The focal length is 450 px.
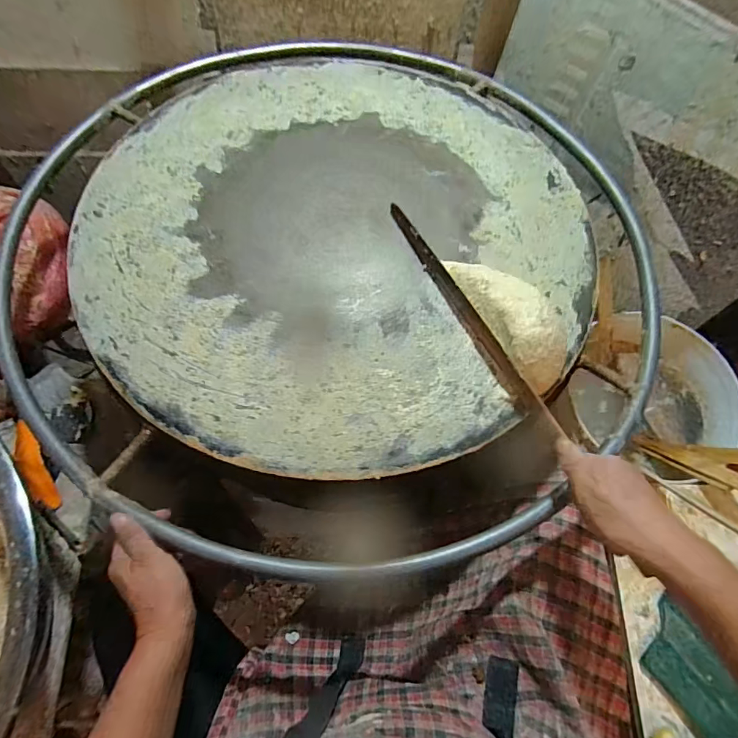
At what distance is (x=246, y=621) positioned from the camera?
43.58 inches

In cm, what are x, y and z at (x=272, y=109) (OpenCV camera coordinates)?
(-13.7, -36.5, 66.6)

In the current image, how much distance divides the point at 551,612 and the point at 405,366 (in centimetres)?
31.3

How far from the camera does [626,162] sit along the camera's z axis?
2.677ft

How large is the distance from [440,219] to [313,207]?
0.161 meters

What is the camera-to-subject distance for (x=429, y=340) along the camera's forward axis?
1.669ft

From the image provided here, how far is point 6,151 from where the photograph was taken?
1008mm

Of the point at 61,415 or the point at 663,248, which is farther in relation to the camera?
the point at 663,248

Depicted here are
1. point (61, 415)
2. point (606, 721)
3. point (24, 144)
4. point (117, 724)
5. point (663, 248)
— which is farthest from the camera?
point (24, 144)

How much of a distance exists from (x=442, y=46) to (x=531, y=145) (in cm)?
37.9

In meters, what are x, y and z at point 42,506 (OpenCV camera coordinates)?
(-0.451, 0.191, 0.605)

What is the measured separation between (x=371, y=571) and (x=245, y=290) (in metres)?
0.338

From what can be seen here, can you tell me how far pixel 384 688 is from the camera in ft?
1.448

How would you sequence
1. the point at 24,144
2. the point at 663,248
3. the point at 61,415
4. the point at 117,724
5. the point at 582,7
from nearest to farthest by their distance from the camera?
the point at 117,724 → the point at 61,415 → the point at 582,7 → the point at 663,248 → the point at 24,144

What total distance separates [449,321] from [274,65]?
1.654ft

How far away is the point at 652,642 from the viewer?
21.61 inches

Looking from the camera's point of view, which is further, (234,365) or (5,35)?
(5,35)

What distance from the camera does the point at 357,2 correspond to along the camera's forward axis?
0.837m

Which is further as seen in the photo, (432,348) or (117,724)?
(432,348)

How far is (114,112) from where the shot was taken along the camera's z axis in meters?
0.689

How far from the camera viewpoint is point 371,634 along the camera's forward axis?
0.563m

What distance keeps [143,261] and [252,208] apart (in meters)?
0.147

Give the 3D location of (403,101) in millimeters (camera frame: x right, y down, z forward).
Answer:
(51, -389, 691)
